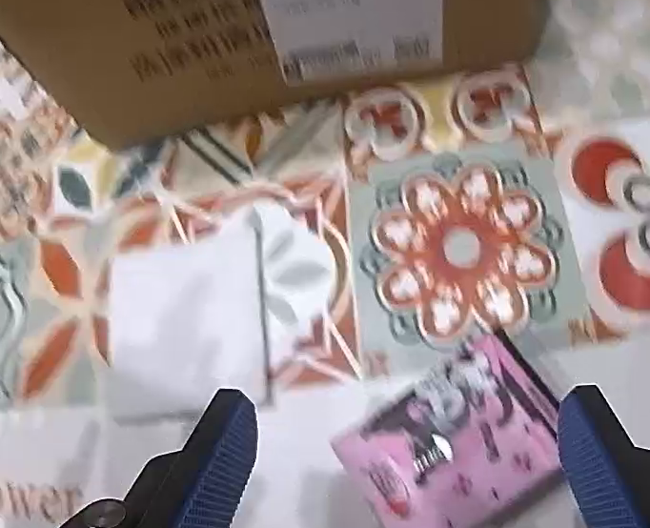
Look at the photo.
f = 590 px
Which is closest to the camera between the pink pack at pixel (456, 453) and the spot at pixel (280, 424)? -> the pink pack at pixel (456, 453)
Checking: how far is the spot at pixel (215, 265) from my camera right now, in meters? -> 0.262 m
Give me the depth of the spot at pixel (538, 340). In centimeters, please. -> 21.0 cm
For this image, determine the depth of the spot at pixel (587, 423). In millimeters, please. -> 99 mm
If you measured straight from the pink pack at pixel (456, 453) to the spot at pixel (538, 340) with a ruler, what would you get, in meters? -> 0.060 m
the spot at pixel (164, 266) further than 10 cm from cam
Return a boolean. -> true
